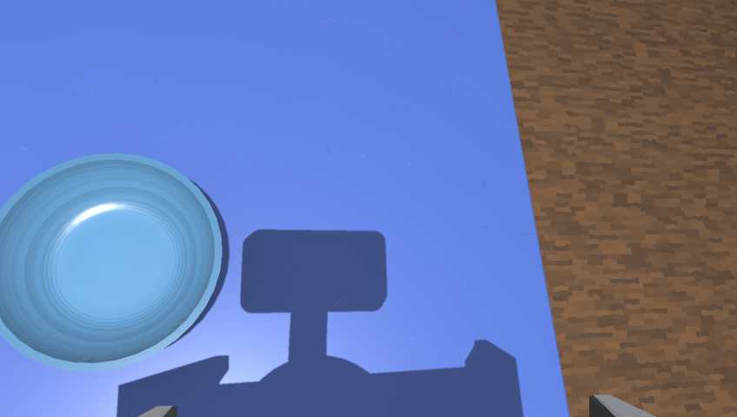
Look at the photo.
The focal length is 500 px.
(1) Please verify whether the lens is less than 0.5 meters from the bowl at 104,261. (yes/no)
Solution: Yes
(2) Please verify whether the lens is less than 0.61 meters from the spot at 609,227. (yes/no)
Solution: No
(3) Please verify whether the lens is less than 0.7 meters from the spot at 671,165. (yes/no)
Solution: No
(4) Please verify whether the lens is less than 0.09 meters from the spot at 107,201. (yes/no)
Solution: No
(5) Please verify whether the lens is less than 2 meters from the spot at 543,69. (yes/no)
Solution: Yes
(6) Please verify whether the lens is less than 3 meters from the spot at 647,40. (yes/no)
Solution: Yes
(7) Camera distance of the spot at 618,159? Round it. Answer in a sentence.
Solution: The spot at 618,159 sits 1.4 meters from the camera.
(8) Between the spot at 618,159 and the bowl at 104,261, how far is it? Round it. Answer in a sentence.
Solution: The distance separating the bowl at 104,261 and the spot at 618,159 is roughly 1.5 meters.
